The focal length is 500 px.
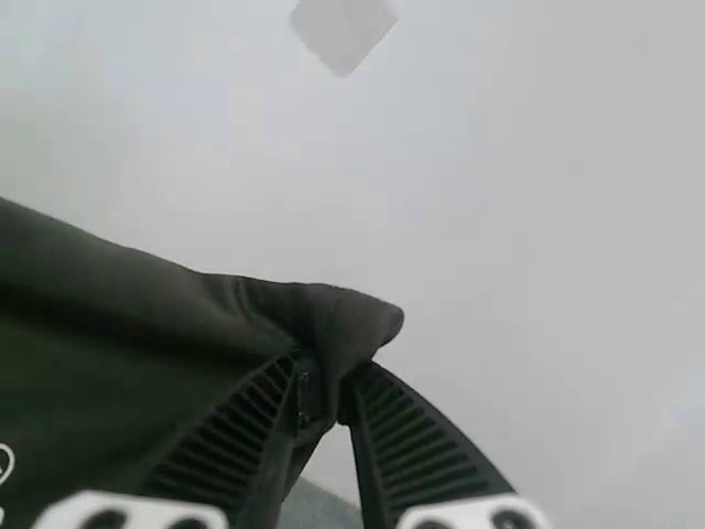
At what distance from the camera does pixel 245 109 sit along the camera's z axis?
14.94 inches

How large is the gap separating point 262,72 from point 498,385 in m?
0.334

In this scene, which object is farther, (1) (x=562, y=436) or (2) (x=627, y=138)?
(1) (x=562, y=436)

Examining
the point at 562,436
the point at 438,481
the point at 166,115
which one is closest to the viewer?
the point at 438,481

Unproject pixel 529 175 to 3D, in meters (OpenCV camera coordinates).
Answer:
(0.141, -0.066, 0.391)

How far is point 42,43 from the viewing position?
34.5 centimetres

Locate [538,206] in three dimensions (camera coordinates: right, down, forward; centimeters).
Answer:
(15.1, -4.3, 39.8)

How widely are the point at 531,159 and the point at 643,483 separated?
1.134 feet

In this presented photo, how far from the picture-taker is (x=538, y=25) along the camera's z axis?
0.356 meters

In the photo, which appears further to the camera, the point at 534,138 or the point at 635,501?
the point at 635,501

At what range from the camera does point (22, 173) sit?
380mm

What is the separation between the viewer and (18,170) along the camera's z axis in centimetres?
37.9

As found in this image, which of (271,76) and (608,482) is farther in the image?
(608,482)

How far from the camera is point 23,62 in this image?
350mm

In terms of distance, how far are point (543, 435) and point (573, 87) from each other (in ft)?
1.018

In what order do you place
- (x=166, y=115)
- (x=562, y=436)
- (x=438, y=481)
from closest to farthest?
(x=438, y=481) < (x=166, y=115) < (x=562, y=436)

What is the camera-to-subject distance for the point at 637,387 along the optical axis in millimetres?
447

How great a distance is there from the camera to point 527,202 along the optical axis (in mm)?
398

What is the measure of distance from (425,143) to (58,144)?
0.904 feet

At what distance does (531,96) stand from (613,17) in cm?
7.1

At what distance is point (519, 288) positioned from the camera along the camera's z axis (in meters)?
0.427

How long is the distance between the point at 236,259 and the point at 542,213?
0.255 m

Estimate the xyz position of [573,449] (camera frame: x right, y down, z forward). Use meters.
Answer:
(0.214, 0.179, 0.478)
